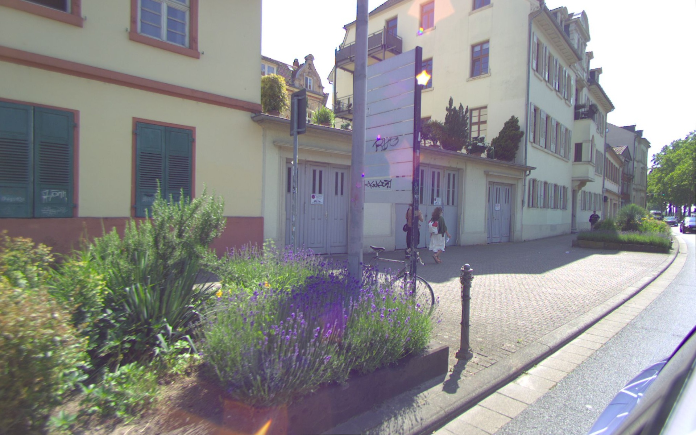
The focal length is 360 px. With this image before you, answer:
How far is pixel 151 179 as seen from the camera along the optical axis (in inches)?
313

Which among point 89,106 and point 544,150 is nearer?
point 89,106

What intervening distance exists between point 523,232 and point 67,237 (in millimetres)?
18221

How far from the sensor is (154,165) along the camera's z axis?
7.95 metres

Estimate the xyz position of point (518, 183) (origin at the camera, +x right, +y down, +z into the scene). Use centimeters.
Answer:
(864, -140, 1770)

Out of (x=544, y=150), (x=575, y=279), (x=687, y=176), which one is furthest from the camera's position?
(x=687, y=176)

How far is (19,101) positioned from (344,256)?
812cm

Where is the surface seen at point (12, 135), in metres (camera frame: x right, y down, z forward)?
(-5.87, -1.34, 6.38)

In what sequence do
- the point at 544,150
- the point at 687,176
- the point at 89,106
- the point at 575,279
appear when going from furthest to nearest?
the point at 687,176
the point at 544,150
the point at 575,279
the point at 89,106

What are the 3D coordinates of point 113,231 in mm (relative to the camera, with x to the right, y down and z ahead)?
(-2595, 194, 4065)

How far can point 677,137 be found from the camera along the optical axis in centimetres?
7864

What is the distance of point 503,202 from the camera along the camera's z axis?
17.3m

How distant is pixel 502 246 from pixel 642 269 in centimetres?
572

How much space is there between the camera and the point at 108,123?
7397 millimetres

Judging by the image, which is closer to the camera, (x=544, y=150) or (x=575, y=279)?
(x=575, y=279)

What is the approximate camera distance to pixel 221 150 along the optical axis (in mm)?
8958

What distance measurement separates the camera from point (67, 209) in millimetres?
6960

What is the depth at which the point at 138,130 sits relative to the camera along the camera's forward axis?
7718 mm

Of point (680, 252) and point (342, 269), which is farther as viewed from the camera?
point (680, 252)

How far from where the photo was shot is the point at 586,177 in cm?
2498

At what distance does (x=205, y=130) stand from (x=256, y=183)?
1792 mm

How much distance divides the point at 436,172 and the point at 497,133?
25.6ft

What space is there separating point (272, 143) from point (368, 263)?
409 centimetres
